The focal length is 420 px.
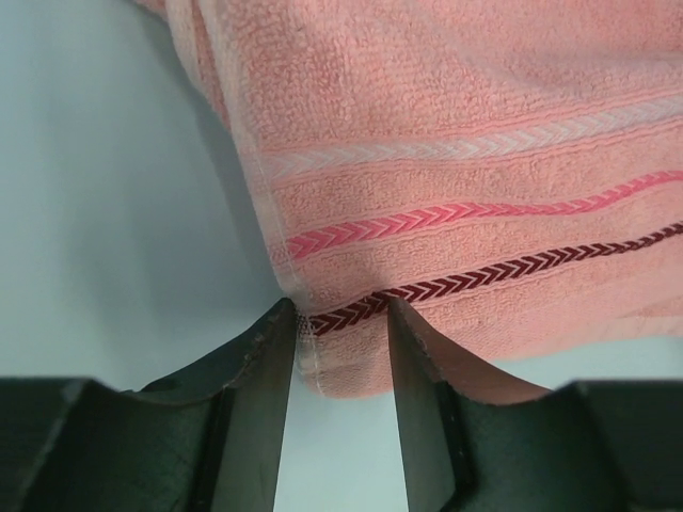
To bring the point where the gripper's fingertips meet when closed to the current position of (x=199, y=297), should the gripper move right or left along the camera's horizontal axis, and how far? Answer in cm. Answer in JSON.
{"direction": "left", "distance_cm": 4.6}

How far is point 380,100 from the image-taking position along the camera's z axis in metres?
0.14

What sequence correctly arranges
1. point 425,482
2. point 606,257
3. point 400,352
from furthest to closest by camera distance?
1. point 606,257
2. point 400,352
3. point 425,482

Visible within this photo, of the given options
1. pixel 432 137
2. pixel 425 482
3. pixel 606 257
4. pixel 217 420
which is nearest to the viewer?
pixel 217 420

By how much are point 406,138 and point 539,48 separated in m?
0.07

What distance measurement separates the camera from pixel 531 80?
16.1 cm

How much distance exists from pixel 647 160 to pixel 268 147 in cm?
17.2

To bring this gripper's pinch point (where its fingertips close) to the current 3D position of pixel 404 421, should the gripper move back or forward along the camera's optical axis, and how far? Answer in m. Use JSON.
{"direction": "back", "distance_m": 0.036}

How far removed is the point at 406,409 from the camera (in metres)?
0.11

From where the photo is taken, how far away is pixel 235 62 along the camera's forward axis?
117 millimetres

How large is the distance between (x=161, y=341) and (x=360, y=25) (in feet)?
0.39

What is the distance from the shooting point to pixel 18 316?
0.404 feet

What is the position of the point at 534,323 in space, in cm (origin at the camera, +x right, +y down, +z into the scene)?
(8.1, 3.0, 17.8)

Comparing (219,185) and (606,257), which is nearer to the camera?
(219,185)

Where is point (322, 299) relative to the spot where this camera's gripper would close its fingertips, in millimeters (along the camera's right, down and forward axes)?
(-5, -3, -9)

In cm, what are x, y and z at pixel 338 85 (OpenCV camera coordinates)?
(-0.1, -5.2, 12.8)

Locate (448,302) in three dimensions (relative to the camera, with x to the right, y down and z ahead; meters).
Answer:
(0.040, 0.018, 0.160)

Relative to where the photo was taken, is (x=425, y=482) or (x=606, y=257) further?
(x=606, y=257)

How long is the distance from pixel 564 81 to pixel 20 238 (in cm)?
19.9

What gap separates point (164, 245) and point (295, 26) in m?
0.08

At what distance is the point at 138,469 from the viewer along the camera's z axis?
1.79 inches

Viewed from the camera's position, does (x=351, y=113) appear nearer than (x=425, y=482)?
No

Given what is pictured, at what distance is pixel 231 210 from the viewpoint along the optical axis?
0.457ft

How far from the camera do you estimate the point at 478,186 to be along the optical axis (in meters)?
0.16

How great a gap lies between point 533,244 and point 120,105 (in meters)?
0.16

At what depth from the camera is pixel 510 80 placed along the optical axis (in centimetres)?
15.7

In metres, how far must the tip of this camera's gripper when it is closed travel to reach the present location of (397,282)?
0.02
